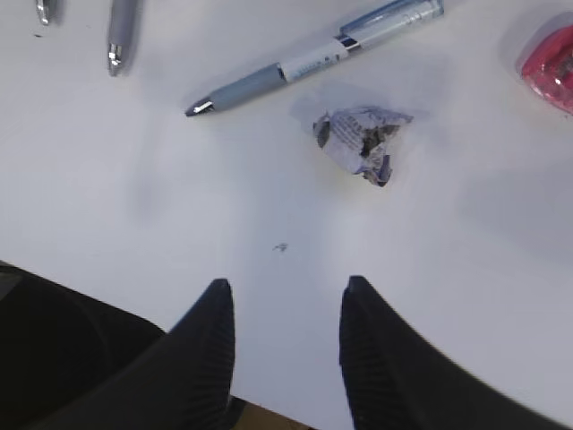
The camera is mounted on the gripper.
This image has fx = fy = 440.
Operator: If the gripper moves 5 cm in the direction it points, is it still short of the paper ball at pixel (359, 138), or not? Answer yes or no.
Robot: yes
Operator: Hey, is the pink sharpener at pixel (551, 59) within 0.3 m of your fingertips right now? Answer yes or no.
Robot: yes
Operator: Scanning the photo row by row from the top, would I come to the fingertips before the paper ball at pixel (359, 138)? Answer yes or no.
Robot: No.
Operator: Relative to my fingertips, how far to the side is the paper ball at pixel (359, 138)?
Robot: Around 38 mm to the right.
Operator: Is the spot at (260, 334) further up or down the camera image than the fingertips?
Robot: The spot at (260, 334) is further down in the camera image.
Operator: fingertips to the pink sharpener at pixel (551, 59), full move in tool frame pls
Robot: Go 128 mm to the right, 47 mm up and 114 mm forward.
